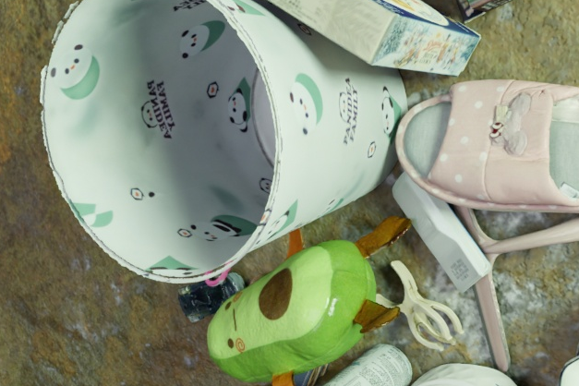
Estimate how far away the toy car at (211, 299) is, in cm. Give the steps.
Opposite edges: (181, 308), (243, 278)
Actual size ≈ 7.8 cm
Size in the image = √((243 - 181)² + (308 - 278)²) = 69 px
Focal length ≈ 850 px
Depth = focal length · actual size / size in the image = 850 · 7.8 / 69 = 96.1 cm
